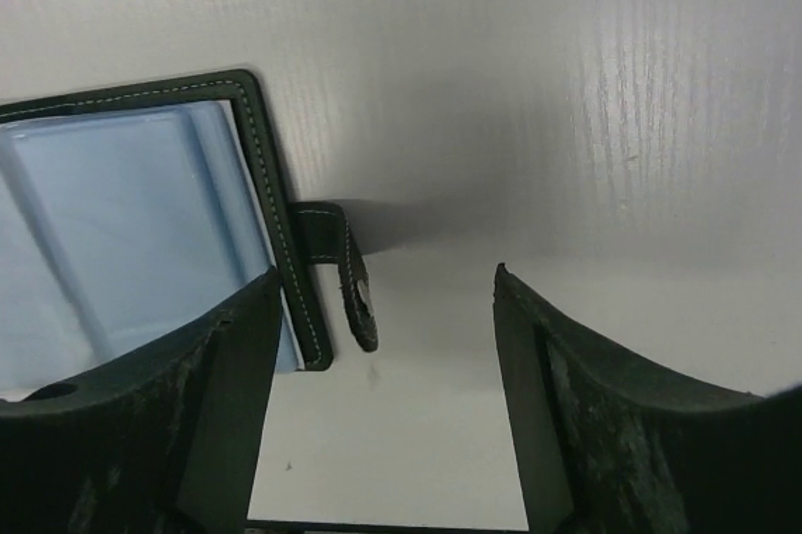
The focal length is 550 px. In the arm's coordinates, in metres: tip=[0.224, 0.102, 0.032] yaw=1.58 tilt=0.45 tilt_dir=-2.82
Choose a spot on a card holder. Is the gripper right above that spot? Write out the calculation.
Card holder: pixel (303, 233)
Where the gripper would land: (399, 251)
Offset right in the image ≈ -0.029 m
Offset up in the image ≈ 0.005 m
Image right, in the arm's axes = (cos(yaw), sin(yaw)) = (cos(1.58), sin(1.58)) = (-0.009, 1.000)
Image up, in the arm's axes = (-sin(yaw), cos(yaw)) = (-1.000, -0.009)
Move = offset right × image right + offset up × image up = -0.029 × (-0.009, 1.000) + 0.005 × (-1.000, -0.009) = (-0.005, -0.029) m
Goal = tip + move = (0.224, 0.102) + (-0.005, -0.029) = (0.219, 0.073) m
Length of the move = √((-0.005)² + (-0.029)²) = 0.029 m
Lined up (within 0.02 m)? 0.029 ≥ 0.02, so no
